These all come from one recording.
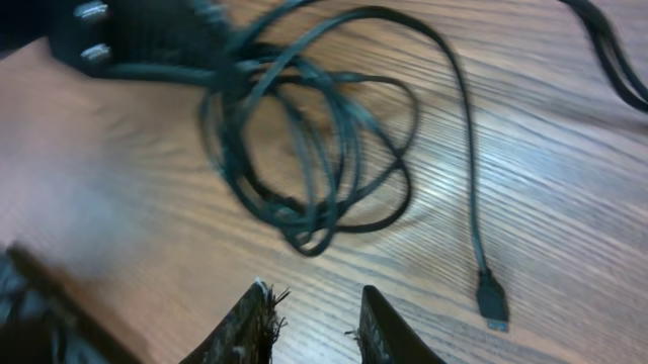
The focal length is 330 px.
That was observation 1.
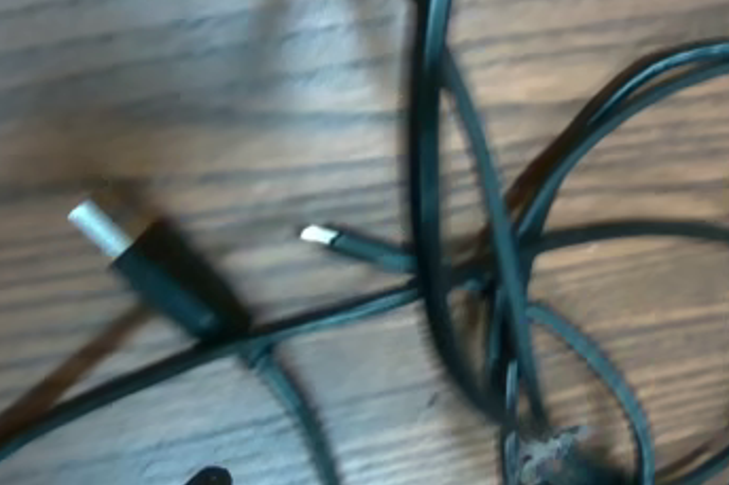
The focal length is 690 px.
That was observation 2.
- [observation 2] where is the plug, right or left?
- Left.
